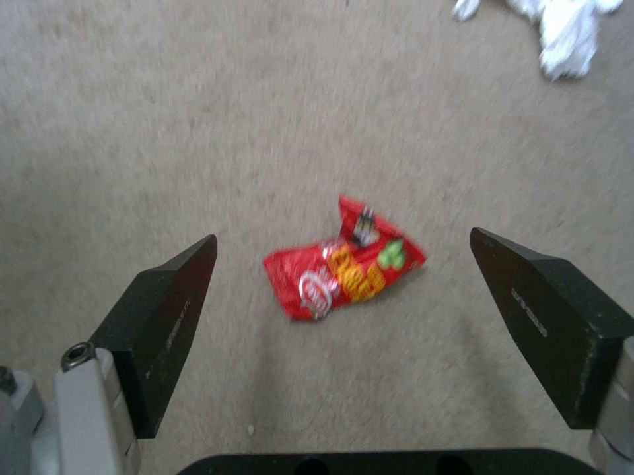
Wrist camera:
Between pixel (x=140, y=323) and the small red packet near (x=343, y=270), the one more in the foreground is pixel (x=140, y=323).
The camera is separated from pixel (x=547, y=373) by 9 cm.
Pixel (x=540, y=80) has a depth from the camera of 25 cm.
Along the depth axis, pixel (x=578, y=36) lies beyond pixel (x=286, y=270) by 8 cm.
Of pixel (x=92, y=288) and pixel (x=377, y=112), the more distant from the viewpoint is pixel (x=377, y=112).
The real-world distance between the small red packet near (x=343, y=270) and pixel (x=140, y=323) is approximately 10 cm.
The distance from pixel (x=540, y=80) to pixel (x=377, y=112) is 14 cm.
